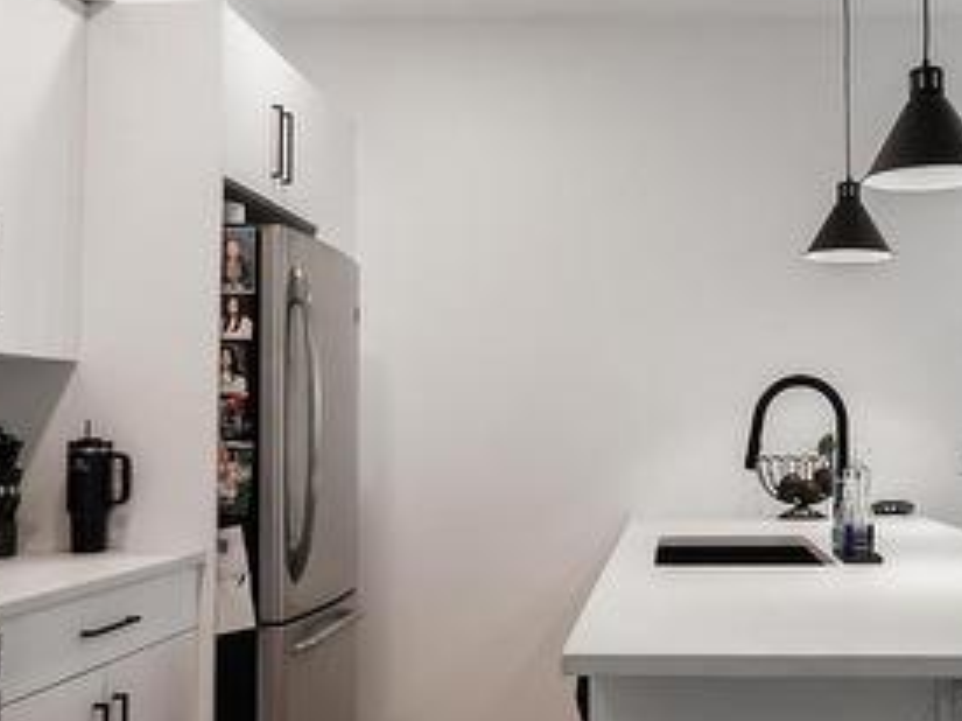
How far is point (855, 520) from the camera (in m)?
2.670
